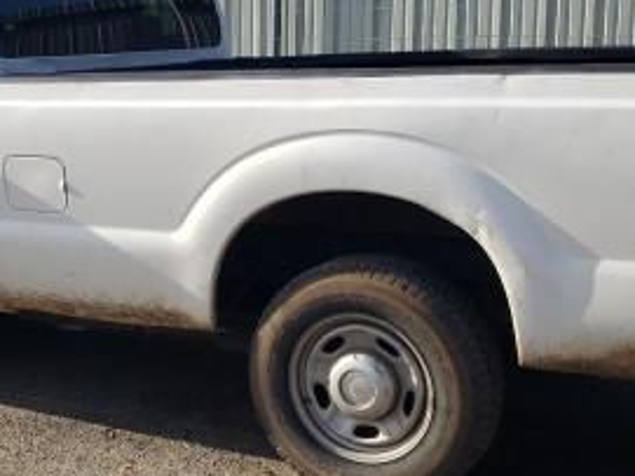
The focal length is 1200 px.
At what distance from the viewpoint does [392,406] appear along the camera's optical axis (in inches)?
164

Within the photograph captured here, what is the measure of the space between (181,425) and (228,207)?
4.11 ft

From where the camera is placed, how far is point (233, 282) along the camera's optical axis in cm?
454

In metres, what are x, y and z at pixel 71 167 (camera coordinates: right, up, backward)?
(-0.93, 0.27, -4.46)

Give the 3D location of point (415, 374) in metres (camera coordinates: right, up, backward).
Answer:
(0.33, -0.46, -4.12)

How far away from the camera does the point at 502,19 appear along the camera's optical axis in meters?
9.75

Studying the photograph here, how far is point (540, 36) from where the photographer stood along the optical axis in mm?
9693

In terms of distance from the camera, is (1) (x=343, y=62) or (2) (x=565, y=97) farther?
(1) (x=343, y=62)

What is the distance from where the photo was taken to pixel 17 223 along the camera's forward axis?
4.60 m

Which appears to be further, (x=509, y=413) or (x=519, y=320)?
(x=509, y=413)

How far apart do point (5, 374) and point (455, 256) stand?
97.0 inches

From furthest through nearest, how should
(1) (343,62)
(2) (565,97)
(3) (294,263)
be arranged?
(1) (343,62)
(3) (294,263)
(2) (565,97)

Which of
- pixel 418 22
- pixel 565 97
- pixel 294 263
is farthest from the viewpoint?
pixel 418 22

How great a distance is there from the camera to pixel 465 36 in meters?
9.89

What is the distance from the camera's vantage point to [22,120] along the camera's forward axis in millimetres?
4510

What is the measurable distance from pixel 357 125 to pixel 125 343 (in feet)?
8.91

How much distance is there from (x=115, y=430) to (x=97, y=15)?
187 centimetres

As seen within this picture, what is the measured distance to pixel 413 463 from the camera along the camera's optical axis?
4116 millimetres

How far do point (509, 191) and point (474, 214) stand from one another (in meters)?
0.13

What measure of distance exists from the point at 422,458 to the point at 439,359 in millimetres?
358

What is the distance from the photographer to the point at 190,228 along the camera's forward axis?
4.30 metres

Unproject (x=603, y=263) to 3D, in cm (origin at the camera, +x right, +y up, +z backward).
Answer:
(86, -8, -373)

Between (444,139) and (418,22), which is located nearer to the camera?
(444,139)
